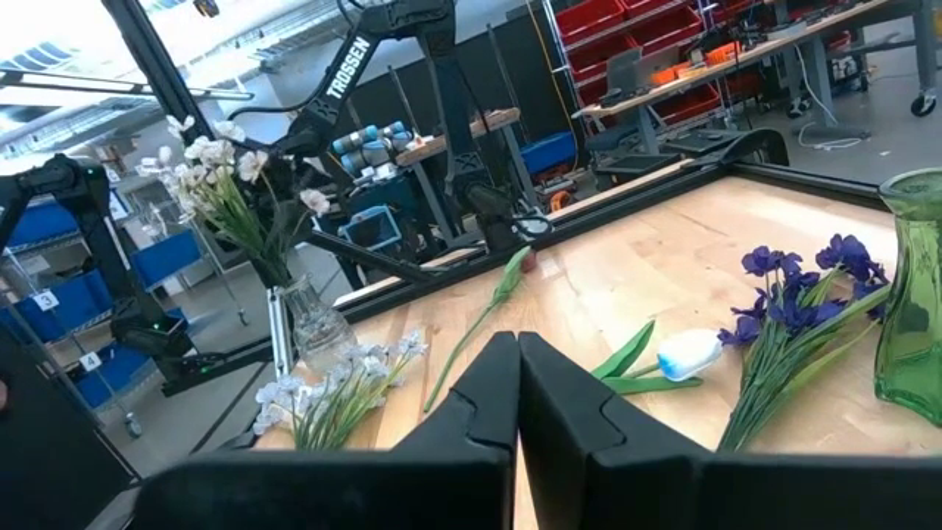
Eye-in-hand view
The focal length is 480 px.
What is the vertical displacement of the green vase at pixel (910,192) from the gripper axis in the tool frame?
-> Up: 0.4 in
Determine the axial distance between the fingertips and the green vase.
Options: 5.2 in | 3.1 in
-> 5.2 in
left/right distance from the fingertips to the green vase
Options: left: 8.0 in | right: 8.0 in
-> right: 8.0 in
